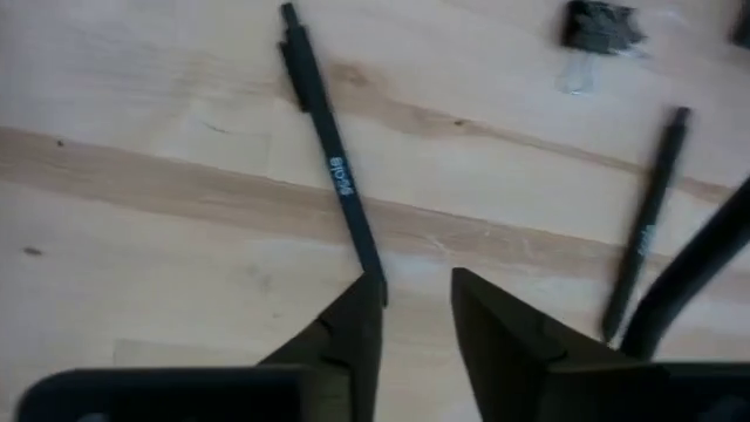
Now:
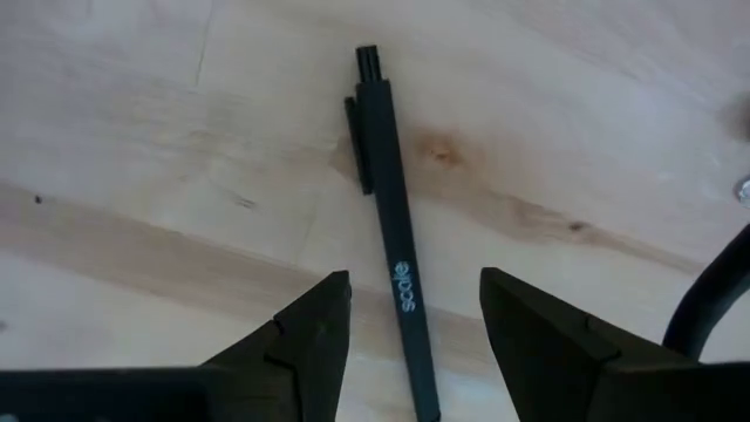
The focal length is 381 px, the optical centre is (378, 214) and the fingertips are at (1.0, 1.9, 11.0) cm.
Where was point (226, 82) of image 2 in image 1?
[194, 40]
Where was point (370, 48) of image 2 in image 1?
[288, 4]
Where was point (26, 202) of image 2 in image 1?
[51, 146]
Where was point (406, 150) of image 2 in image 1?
[326, 77]
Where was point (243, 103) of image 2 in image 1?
[208, 55]
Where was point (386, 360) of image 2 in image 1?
[338, 245]
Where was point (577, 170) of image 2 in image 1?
[450, 80]
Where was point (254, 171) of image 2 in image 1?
[223, 105]
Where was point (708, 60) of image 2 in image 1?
out of view
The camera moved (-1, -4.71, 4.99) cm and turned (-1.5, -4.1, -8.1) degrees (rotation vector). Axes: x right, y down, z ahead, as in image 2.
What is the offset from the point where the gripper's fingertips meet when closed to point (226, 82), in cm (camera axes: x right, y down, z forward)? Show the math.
In image 1: (194, 40)
Lens distortion: small
Corrected for the turn = (194, 40) rotated by (1.5, 4.1, 8.1) degrees = (251, 11)
Parallax in y = 11 - 82 = -71 px
Pixels from centre = 11 - 214 = -203 px
Depth = (focal length · move down - pixels from centre · move ahead) / parallax = (381 · (-4.71) - (-203) · 4.99) / (-71) = (-1794.51 - (-1012.97)) / (-71) = -781.54 / (-71) = 11.0 cm
Right of the camera = (x - centre x) · depth / focal length = (226 - 378) · 11.0 / 381 = -4.4 cm
Down from the camera = (y - centre y) · depth / focal length = (82 - 214) · 11.0 / 381 = -3.8 cm
Offset = (right, down, depth) - fingertips = (-4.4, -3.8, 11.0) - (1.0, 1.9, 11.0) = (-5.4, -5.7, 0.0) cm
Between the fingers? no
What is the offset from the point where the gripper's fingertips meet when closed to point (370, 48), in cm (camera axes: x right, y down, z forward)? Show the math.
In image 1: (288, 4)
Lens distortion: small
Corrected for the turn = (288, 4) rotated by (1.5, 4.1, 8.1) degrees = (346, -15)
Parallax in y = -15 - 48 = -63 px
Pixels from centre = -15 - 214 = -229 px
Depth = (focal length · move down - pixels from centre · move ahead) / parallax = (381 · (-4.71) - (-229) · 4.99) / (-63) = (-1794.51 - (-1142.71)) / (-63) = -651.8 / (-63) = 10.3 cm
Right of the camera = (x - centre x) · depth / focal length = (370 - 378) · 10.3 / 381 = -0.2 cm
Down from the camera = (y - centre y) · depth / focal length = (48 - 214) · 10.3 / 381 = -4.5 cm
Offset = (right, down, depth) - fingertips = (-0.2, -4.5, 10.3) - (1.0, 1.9, 11.0) = (-1.2, -6.4, -0.7) cm
Between the fingers? no
